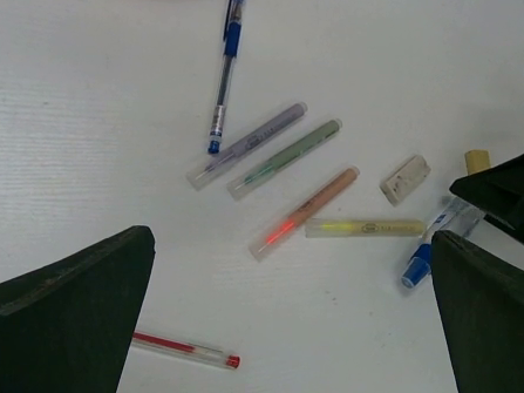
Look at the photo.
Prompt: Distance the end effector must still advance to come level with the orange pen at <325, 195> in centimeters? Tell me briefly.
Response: About 14.9 cm, forward only.

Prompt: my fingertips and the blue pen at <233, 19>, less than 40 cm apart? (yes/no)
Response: yes

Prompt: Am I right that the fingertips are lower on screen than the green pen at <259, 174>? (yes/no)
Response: Yes.

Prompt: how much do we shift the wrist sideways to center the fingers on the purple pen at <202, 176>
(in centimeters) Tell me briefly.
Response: Close to 7.1 cm left.

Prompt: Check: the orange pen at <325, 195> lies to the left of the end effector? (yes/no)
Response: no

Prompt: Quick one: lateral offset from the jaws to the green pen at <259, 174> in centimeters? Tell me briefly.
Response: Should be 3.1 cm left.

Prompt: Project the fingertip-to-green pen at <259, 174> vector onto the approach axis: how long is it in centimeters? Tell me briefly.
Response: Estimated 15.0 cm.

